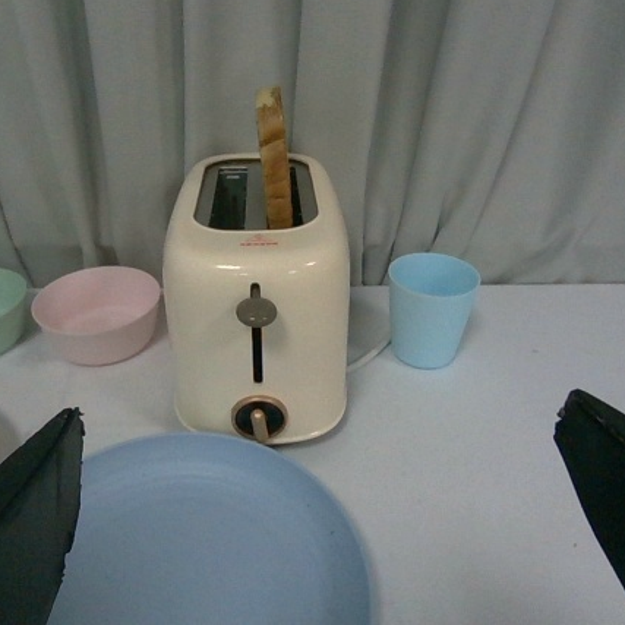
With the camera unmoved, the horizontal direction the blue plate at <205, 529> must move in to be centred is right.
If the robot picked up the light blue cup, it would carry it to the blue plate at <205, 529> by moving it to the left in the frame.
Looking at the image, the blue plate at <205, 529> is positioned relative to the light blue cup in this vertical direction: down.
